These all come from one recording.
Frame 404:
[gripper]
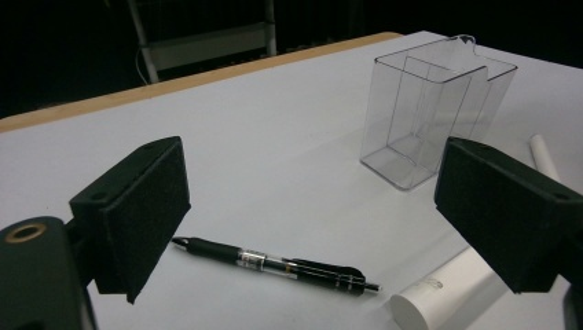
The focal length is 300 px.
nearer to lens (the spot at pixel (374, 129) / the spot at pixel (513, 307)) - the spot at pixel (513, 307)
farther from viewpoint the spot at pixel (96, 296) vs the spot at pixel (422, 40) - the spot at pixel (422, 40)
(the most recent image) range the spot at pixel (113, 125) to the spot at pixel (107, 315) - 25.7 centimeters
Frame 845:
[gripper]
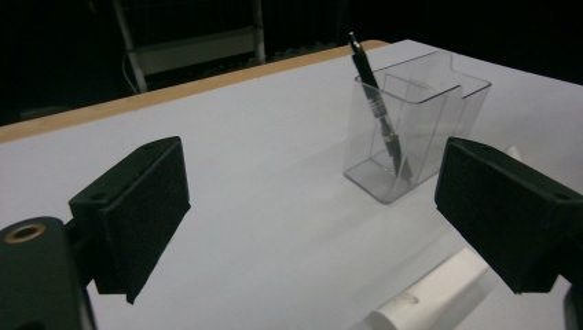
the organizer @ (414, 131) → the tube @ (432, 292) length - 11.4 centimeters
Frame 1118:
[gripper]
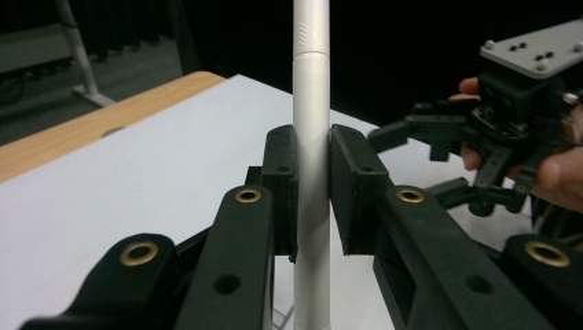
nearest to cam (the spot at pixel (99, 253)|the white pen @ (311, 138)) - the white pen @ (311, 138)
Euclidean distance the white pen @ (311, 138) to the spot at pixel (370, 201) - 2.7 centimeters
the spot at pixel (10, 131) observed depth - 140.5 centimeters
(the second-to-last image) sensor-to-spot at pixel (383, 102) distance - 22.9 centimeters
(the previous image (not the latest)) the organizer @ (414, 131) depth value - 22.7 centimeters
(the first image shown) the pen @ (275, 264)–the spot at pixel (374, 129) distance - 14.5 centimeters
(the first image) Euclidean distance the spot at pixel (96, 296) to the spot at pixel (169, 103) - 27.9 centimeters
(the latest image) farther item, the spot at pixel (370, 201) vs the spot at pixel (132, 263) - the spot at pixel (370, 201)
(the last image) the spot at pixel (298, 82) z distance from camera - 9.5 centimeters
